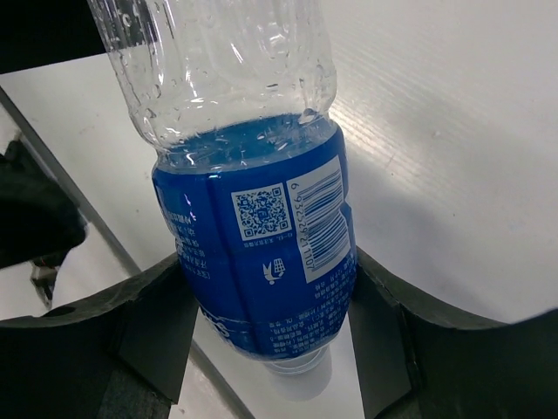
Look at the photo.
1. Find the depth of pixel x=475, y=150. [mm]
about 231 millimeters
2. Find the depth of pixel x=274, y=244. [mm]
about 96 millimeters
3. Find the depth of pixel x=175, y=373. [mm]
about 112 millimeters
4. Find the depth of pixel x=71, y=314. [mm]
about 73 millimeters
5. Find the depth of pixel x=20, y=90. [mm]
about 498 millimeters
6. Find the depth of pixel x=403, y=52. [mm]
about 255 millimeters
